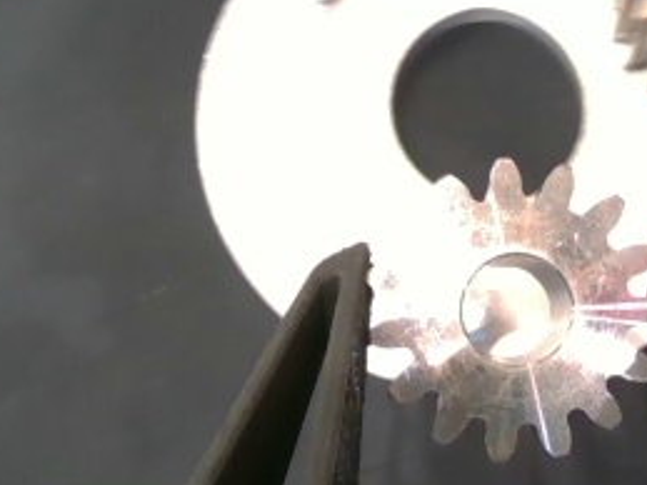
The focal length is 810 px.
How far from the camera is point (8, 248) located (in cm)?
21.3

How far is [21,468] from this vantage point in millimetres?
202

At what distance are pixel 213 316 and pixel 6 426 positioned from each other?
5.6 cm

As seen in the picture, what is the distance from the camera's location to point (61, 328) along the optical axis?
20.7cm

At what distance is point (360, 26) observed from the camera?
0.203 m

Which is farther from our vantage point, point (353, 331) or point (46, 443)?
point (46, 443)

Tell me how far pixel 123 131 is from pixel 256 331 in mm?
61

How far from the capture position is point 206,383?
198 millimetres

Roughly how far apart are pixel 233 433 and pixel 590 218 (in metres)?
0.056

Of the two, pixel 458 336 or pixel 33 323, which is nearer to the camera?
pixel 458 336

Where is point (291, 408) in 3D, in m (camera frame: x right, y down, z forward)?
(-0.004, 0.019, 0.095)

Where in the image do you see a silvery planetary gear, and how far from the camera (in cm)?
(523, 363), 10.6 cm

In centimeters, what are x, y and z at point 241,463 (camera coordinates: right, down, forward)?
(-0.8, 2.3, 8.3)

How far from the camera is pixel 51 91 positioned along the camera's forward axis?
0.220m

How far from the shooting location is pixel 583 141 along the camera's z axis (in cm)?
18.8

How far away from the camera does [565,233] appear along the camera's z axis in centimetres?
10.8

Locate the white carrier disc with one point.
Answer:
[298,126]

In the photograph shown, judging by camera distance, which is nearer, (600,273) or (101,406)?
(600,273)
